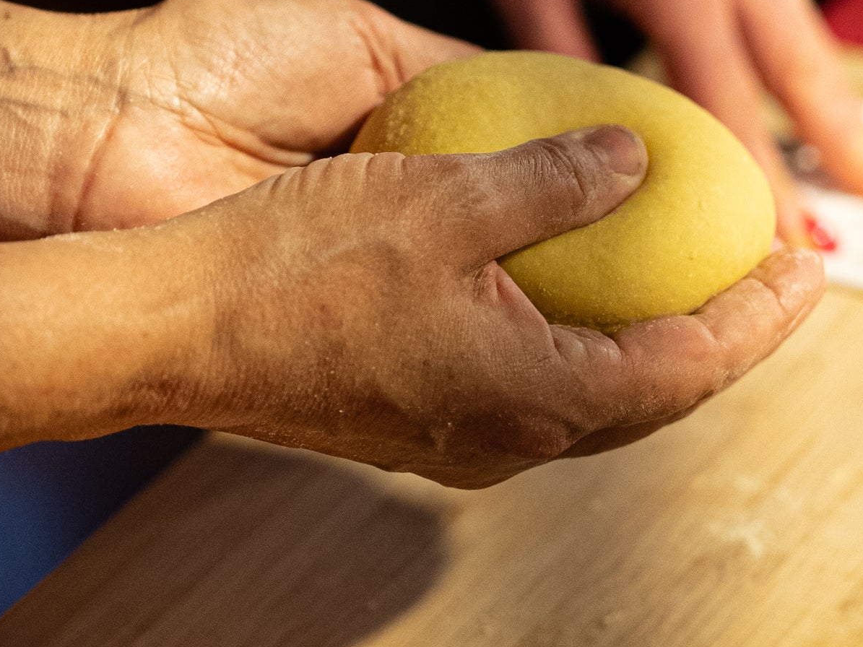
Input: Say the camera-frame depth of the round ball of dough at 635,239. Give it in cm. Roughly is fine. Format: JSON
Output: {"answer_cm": 57}
